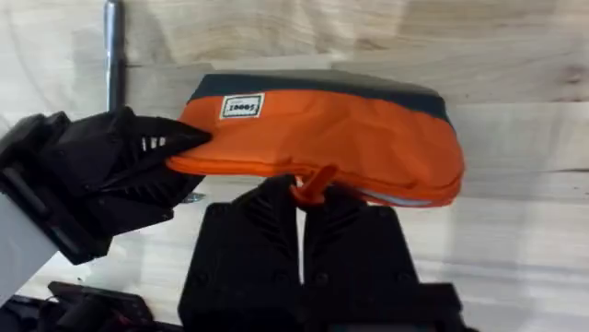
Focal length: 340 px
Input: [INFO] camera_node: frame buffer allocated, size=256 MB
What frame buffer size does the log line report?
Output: 256 MB
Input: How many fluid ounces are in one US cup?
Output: 8 fluid ounces
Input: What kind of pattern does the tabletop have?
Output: Light wood grain
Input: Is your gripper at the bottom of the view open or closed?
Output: It is nearly closed, with its fingers pinching an orange tab.
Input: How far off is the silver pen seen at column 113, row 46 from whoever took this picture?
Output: 301 mm from the camera.
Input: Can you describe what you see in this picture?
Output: Two black grippers are holding an orange zip pouch with a dark top edge above a light wooden surface, with a slim grey pen-like object lying nearby.
